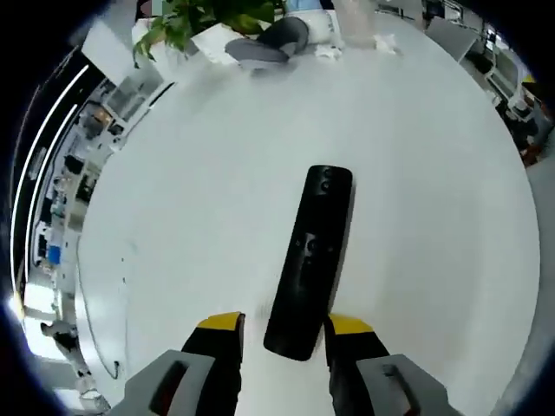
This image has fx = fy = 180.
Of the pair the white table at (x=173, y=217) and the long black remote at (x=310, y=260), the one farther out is the white table.
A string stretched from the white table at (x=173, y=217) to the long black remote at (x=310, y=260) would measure 17 cm.
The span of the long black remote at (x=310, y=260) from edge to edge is 4 cm.
